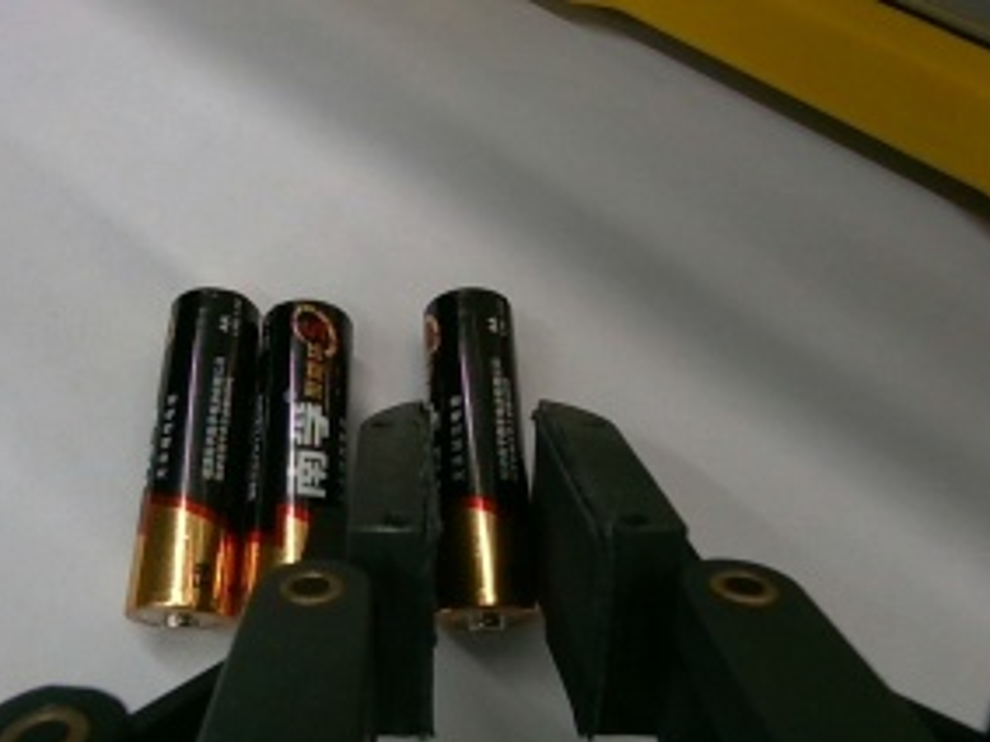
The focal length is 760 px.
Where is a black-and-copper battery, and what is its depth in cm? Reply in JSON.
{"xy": [187, 554], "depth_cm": 9.8}
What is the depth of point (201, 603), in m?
0.096
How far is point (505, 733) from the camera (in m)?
0.099
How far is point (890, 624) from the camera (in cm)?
10.4
